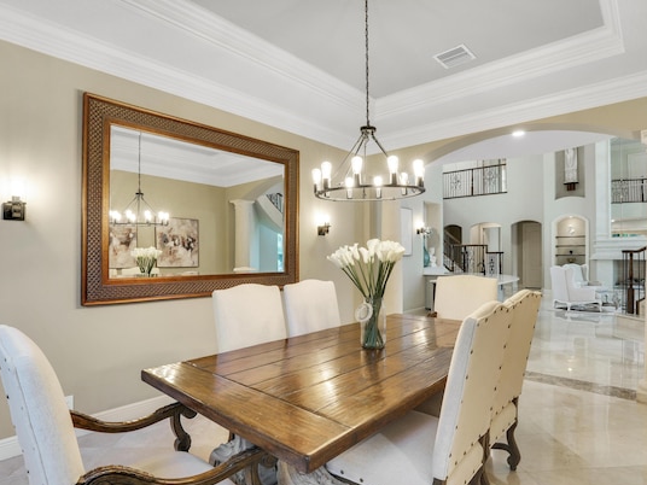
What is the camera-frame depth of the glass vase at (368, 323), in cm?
216.6
